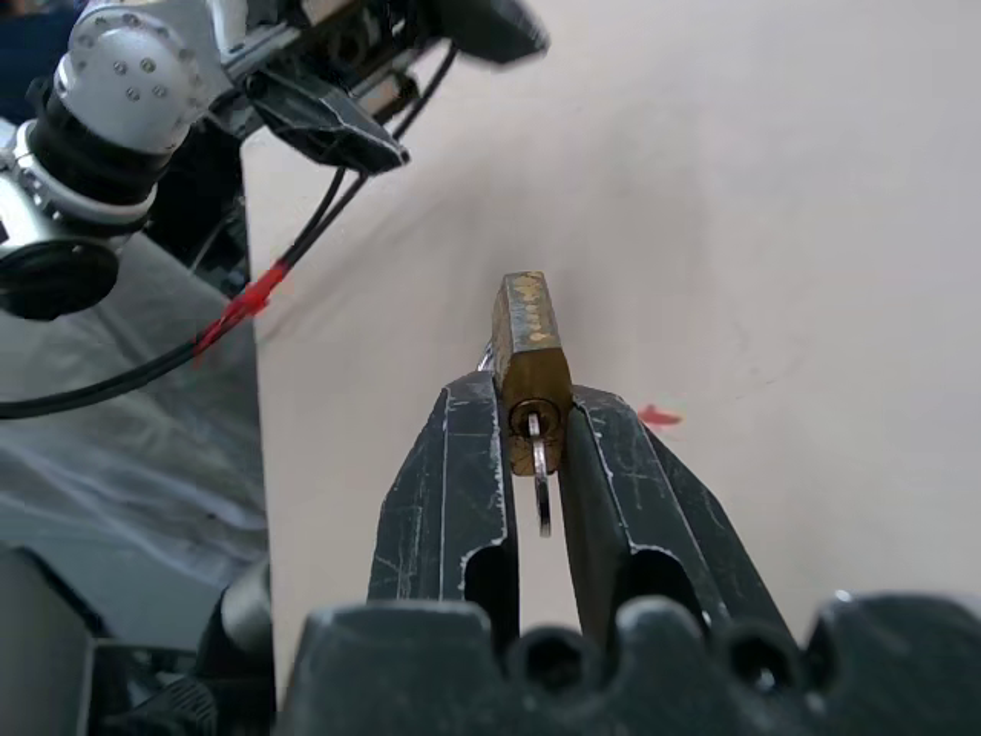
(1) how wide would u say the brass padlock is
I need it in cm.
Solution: approx. 1.1 cm
